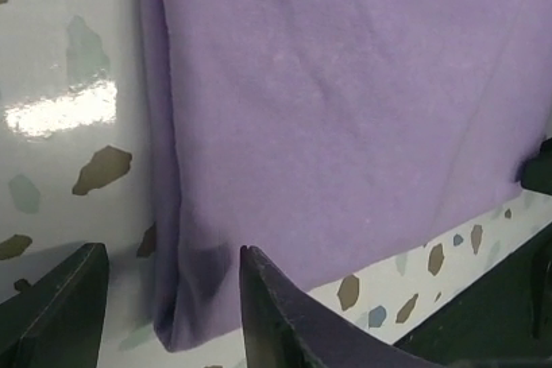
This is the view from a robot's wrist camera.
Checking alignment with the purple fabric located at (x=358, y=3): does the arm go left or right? Right.
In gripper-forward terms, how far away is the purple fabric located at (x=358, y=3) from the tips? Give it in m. 0.067 meters.
